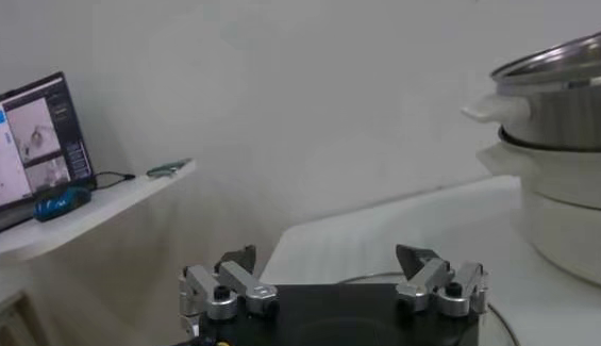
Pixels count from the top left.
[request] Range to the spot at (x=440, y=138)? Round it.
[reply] 27 inches
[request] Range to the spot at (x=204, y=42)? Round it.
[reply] 28 inches
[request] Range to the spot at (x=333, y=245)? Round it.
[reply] 24 inches
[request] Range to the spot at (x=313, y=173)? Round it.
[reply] 29 inches
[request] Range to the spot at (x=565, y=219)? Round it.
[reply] 13 inches
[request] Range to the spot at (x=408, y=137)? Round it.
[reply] 27 inches
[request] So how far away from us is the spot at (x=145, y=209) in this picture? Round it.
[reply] 34 inches
